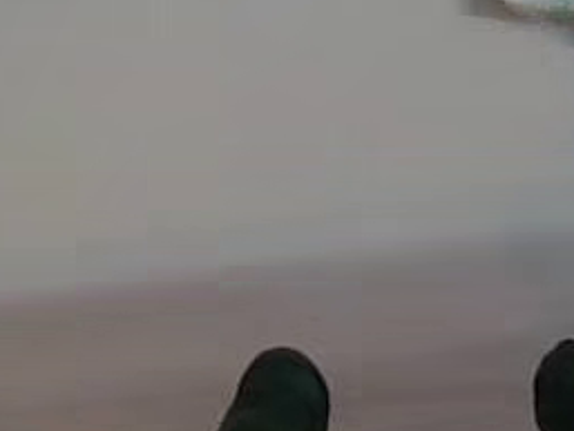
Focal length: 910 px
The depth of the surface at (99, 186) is 255 millimetres.
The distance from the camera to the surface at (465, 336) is 248 millimetres.
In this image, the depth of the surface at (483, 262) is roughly 237 millimetres.
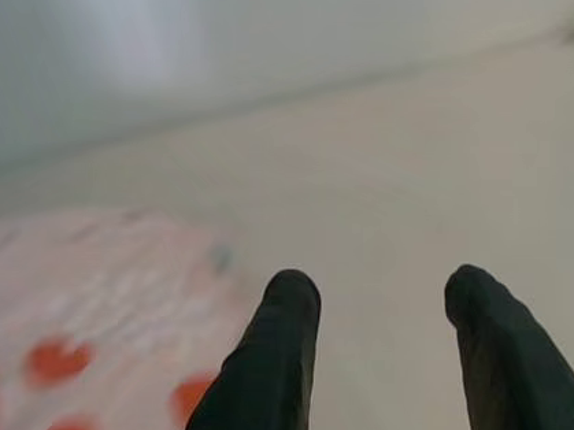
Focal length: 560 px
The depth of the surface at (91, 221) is 582 millimetres.
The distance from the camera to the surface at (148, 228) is 579 millimetres.
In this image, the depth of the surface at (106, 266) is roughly 515 millimetres.
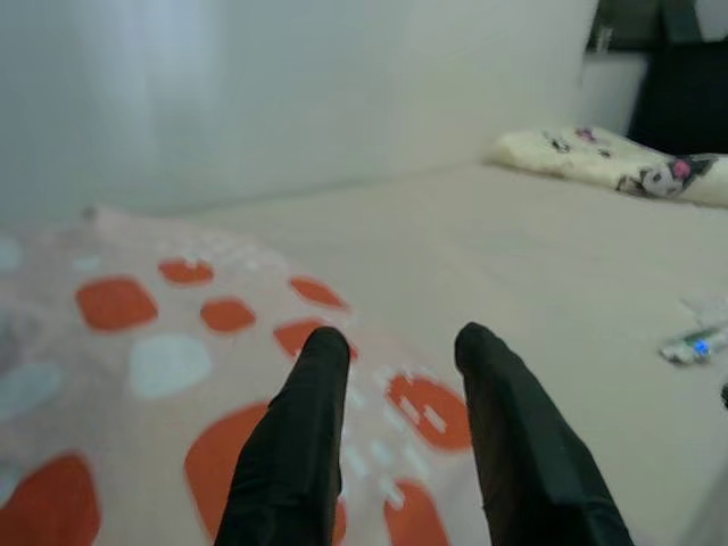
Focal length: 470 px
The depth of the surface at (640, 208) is 1041 millimetres.
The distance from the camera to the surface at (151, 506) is 199 millimetres.
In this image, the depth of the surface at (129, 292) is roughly 331 millimetres.
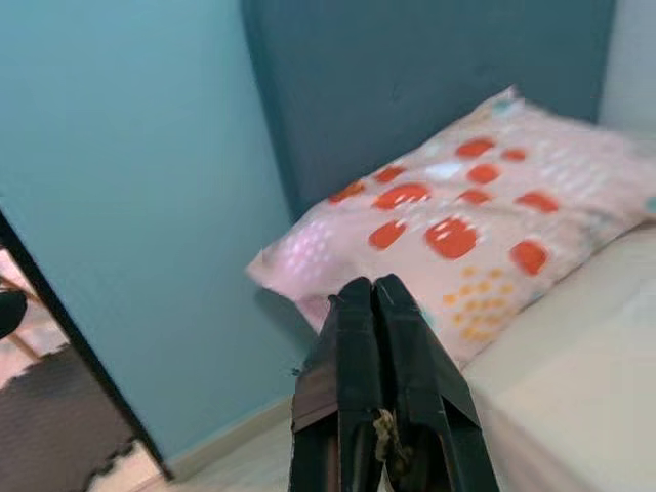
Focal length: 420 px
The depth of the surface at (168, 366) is 803 millimetres.
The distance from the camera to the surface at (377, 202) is 648 millimetres.
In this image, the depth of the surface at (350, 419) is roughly 62 millimetres.
